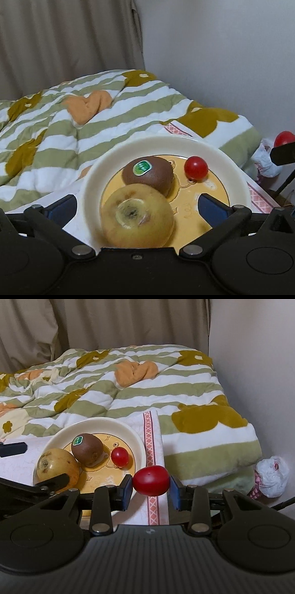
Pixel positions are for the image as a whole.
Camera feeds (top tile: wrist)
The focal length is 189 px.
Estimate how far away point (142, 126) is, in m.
0.624
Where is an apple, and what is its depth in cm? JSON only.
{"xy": [137, 215], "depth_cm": 15.5}
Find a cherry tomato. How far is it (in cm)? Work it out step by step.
Location: (196, 168)
Endpoints: (192, 181), (199, 157)
Size in the image = sqrt((199 - 192)^2 + (181 - 157)^2) = 25 px
Physical size: about 3.3 cm
Depth = focal length * physical size / size in the image = 189 * 3.3 / 25 = 24.9 cm
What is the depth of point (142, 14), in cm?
94.8
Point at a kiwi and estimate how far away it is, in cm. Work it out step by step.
Location: (149, 176)
Endpoints: (125, 166), (173, 179)
Size in the image = sqrt((173 - 125)^2 + (179 - 166)^2) = 50 px
Physical size: about 6.0 cm
Depth = focal length * physical size / size in the image = 189 * 6.0 / 50 = 22.7 cm
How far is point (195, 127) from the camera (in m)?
0.492
